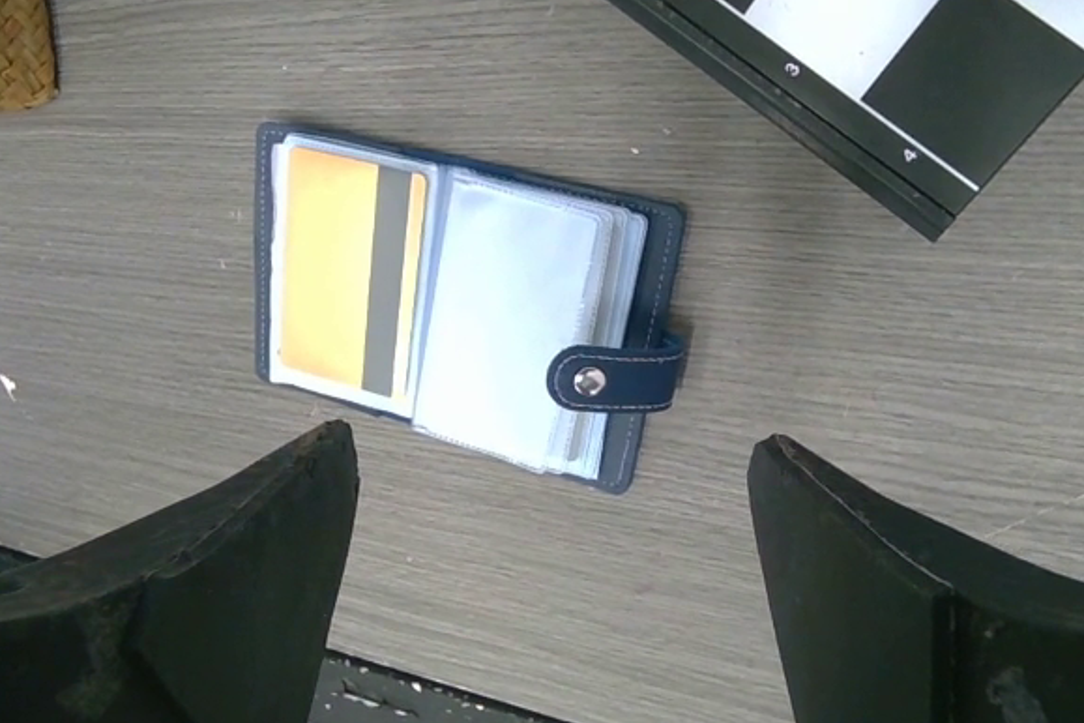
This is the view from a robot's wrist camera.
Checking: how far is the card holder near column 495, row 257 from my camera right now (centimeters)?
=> 27 centimeters or so.
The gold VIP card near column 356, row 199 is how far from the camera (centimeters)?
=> Somewhere near 29 centimeters.
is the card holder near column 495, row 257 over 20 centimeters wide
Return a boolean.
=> false
